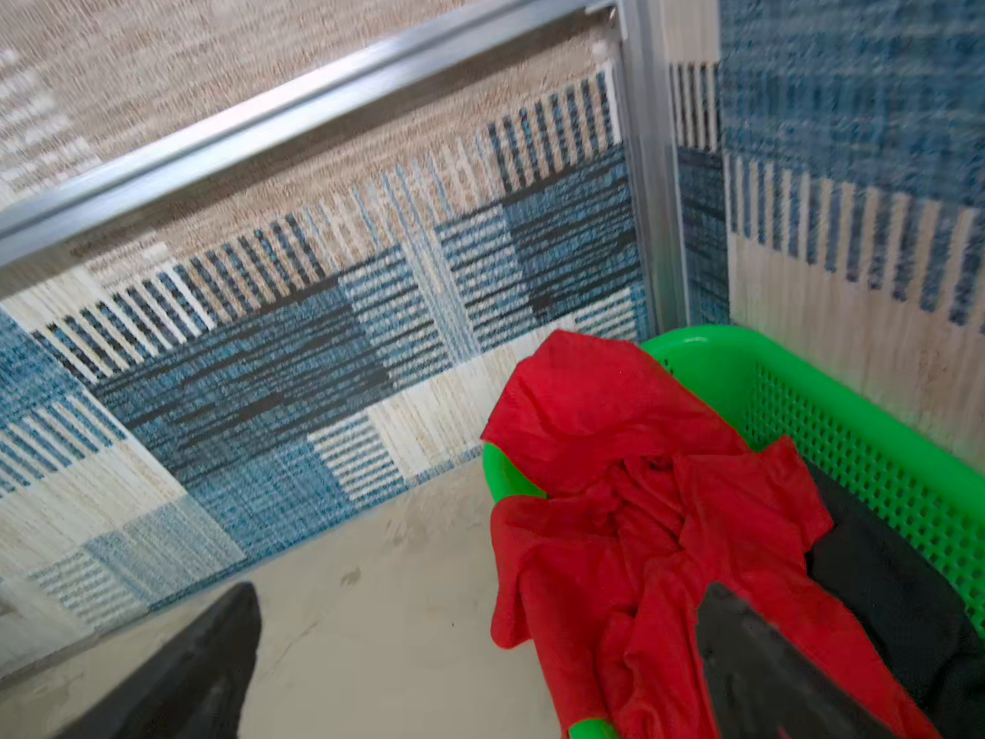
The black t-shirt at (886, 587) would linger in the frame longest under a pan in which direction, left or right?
Right
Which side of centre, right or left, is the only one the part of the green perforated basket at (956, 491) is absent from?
Left
